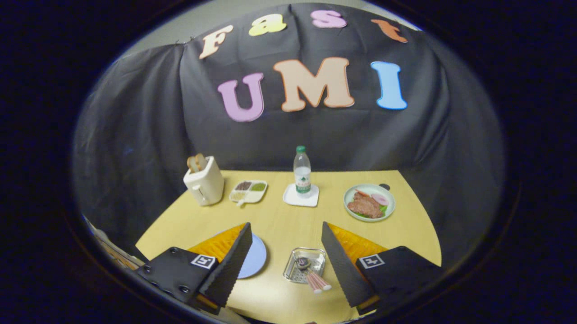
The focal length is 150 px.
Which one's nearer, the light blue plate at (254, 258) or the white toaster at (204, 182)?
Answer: The light blue plate.
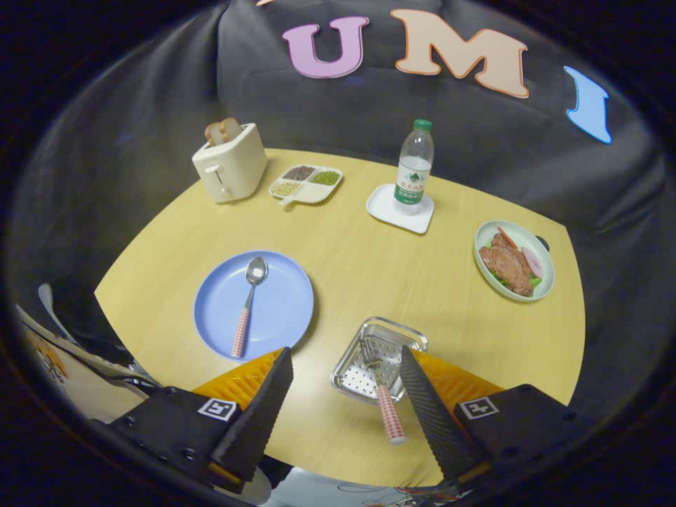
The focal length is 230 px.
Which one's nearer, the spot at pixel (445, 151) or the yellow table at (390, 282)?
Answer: The yellow table at (390, 282).
